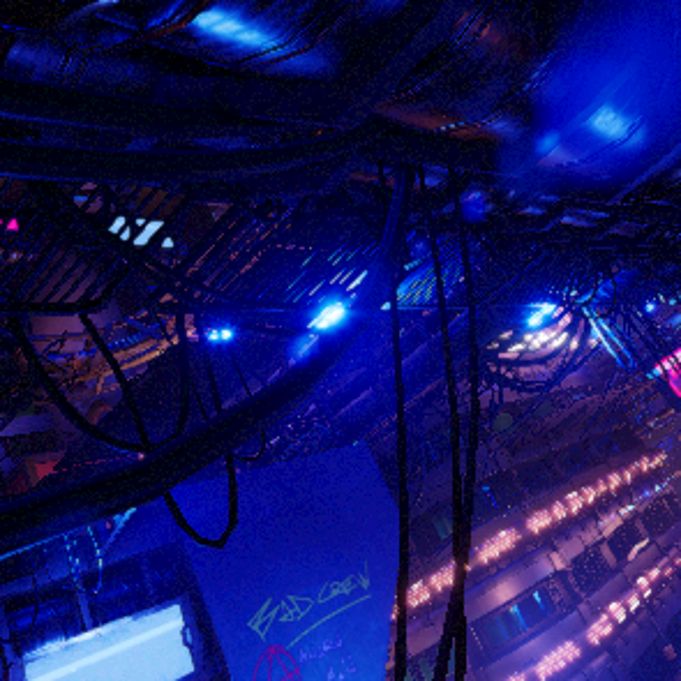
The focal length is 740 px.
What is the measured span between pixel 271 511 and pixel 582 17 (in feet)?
59.6

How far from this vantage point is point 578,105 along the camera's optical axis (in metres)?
3.80

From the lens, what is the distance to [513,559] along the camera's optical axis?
32.5 meters

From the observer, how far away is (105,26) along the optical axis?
2.57 metres

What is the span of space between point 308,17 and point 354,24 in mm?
207

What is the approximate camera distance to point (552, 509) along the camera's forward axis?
3334cm

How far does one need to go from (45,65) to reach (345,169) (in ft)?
6.79

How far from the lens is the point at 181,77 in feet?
11.9

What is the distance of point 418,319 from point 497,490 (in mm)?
13002

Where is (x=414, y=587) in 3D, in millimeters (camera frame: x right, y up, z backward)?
(3425, -10273, -33302)

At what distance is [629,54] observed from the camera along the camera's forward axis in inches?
141

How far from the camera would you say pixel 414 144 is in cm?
455

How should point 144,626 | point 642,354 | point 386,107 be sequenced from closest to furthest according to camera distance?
point 386,107 → point 144,626 → point 642,354

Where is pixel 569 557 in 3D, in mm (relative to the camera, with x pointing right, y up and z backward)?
(10421, -9515, -33718)

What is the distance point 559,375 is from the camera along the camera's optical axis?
2211 centimetres

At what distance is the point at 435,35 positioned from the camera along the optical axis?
2737 millimetres

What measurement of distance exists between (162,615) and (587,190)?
14.5 m

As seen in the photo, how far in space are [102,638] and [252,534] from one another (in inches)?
176

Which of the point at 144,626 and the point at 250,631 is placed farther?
the point at 250,631

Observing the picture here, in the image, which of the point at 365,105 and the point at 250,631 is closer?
the point at 365,105

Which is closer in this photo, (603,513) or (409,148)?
(409,148)

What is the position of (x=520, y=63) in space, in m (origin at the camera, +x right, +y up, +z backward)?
(0.90, 1.38, -3.43)

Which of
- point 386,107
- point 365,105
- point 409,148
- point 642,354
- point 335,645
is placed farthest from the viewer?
point 642,354
